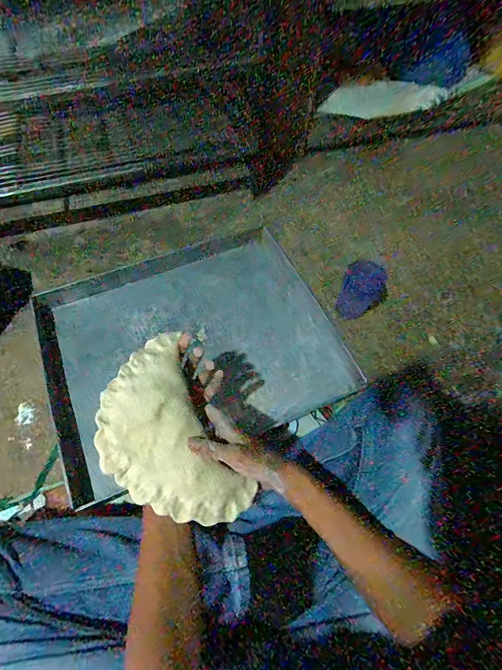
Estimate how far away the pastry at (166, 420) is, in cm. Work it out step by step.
Endpoints: (140, 347), (230, 523)
Real size ≈ 22.8 cm
Size in the image = √((230 - 140)² + (523 - 347)²) = 198 px
Focal length ≈ 360 px
Depth = focal length · real size / size in the image = 360 · 22.8 / 198 = 41.5 cm
